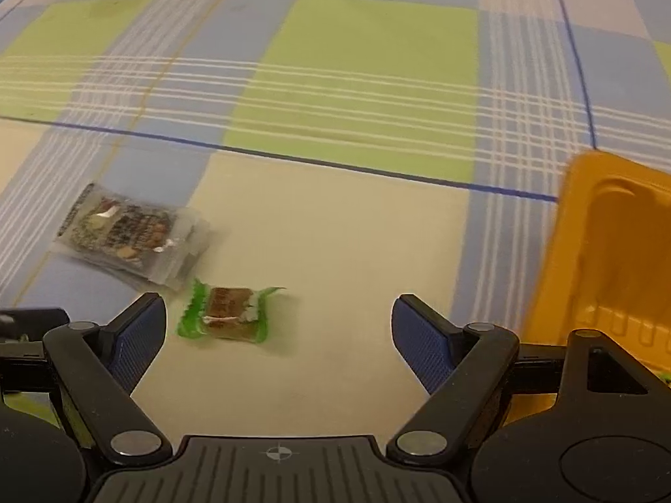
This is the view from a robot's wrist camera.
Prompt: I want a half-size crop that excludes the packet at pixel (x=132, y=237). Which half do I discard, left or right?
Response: left

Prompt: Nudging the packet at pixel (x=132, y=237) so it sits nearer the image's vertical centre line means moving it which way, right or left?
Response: right

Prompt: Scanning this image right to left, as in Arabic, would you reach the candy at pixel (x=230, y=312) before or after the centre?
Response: after

